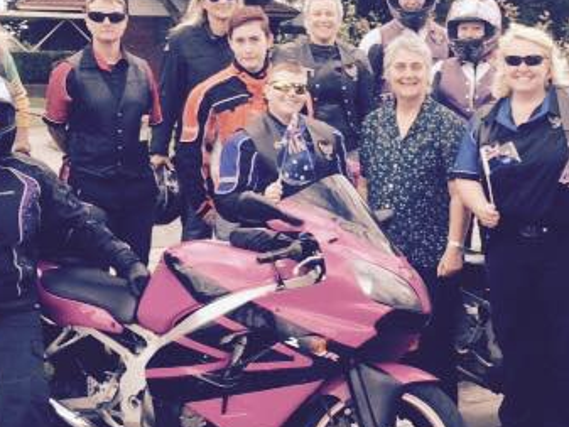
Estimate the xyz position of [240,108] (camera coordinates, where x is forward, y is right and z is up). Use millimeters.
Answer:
(6028, -203, 496)

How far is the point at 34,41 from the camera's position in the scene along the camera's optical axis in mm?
42638

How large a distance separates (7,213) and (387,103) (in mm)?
1785

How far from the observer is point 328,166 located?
5110 mm

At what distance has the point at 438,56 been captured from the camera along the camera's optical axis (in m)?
6.61

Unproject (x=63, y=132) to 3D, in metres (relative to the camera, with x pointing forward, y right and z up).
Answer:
(6.16, -1.04, 0.38)

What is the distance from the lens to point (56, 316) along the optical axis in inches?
195

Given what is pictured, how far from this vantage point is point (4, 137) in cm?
472

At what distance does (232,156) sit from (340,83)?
1.36 metres

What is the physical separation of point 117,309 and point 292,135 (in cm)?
100

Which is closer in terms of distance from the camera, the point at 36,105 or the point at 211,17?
the point at 211,17

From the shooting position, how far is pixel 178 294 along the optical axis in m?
4.63

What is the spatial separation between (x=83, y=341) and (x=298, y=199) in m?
1.13

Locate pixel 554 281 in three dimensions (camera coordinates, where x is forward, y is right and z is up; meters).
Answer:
(5.29, 1.16, -0.29)

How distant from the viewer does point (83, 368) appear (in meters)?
5.08

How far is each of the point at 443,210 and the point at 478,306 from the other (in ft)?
2.01

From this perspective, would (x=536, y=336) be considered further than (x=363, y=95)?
No

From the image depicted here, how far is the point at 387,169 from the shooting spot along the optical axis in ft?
18.2

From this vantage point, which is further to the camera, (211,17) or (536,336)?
(211,17)

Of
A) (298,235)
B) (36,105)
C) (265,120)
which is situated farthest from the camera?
(36,105)

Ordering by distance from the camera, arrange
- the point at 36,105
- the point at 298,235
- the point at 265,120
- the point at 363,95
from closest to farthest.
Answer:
the point at 298,235 < the point at 265,120 < the point at 363,95 < the point at 36,105

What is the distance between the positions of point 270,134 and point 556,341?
1541mm

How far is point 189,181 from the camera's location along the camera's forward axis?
635cm
